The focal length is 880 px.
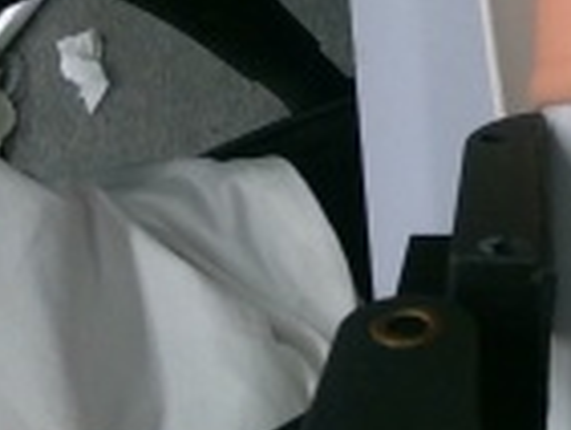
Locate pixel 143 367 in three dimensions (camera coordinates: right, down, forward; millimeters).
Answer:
(-61, 69, 445)

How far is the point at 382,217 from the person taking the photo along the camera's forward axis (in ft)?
1.144

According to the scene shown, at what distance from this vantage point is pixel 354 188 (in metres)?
0.474

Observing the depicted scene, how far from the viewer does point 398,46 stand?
0.355 meters

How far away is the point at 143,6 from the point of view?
0.543 metres

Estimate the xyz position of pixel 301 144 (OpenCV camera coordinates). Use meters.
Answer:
(0.011, -0.042, 0.536)

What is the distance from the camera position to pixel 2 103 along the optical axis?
154.9cm

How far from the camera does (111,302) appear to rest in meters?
0.454

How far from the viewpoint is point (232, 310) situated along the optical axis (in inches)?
17.51

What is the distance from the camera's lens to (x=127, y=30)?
144.9 cm

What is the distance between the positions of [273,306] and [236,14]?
194 millimetres

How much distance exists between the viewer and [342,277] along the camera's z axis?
0.452 m

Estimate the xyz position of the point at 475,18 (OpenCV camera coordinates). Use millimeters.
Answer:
(74, -77, 336)

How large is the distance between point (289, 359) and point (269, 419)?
1.34 inches

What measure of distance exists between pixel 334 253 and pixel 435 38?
0.476 ft
